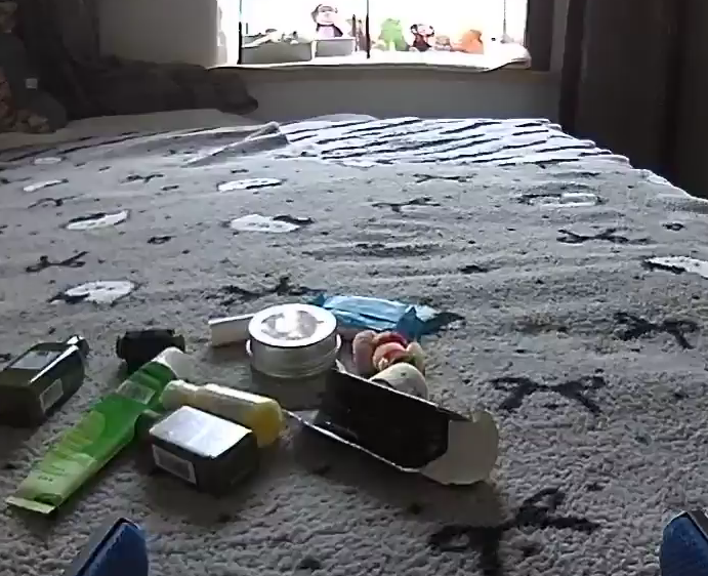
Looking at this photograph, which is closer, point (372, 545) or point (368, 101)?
point (372, 545)

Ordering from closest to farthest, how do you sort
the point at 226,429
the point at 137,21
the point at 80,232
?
the point at 226,429 < the point at 80,232 < the point at 137,21

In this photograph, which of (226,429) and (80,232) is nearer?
(226,429)

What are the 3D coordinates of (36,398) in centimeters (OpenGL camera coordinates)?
(-22.2, -7.2, -39.5)

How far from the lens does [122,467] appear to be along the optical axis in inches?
14.26

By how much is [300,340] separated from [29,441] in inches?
8.16

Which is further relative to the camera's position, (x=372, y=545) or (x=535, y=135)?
(x=535, y=135)

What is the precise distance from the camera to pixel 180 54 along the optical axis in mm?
1810

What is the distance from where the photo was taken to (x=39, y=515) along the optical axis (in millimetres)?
318

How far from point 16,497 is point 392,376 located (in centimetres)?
24.7

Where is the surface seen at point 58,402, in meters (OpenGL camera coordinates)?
(-0.218, -0.079, -0.423)

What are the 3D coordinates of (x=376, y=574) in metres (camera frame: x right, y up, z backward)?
(0.009, -0.136, -0.279)

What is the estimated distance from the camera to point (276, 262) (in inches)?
25.65

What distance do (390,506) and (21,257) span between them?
0.621 meters

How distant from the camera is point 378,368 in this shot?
17.17 inches

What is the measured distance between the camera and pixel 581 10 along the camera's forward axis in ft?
5.483

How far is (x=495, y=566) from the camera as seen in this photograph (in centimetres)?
27.9

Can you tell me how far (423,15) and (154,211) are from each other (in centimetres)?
198.0

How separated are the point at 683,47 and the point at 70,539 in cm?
198.5

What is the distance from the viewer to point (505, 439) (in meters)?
0.374

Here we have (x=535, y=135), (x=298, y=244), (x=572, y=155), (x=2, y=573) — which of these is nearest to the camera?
(x=2, y=573)

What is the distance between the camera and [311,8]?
235.7 centimetres

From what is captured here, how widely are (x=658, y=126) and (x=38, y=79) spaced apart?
6.131 ft
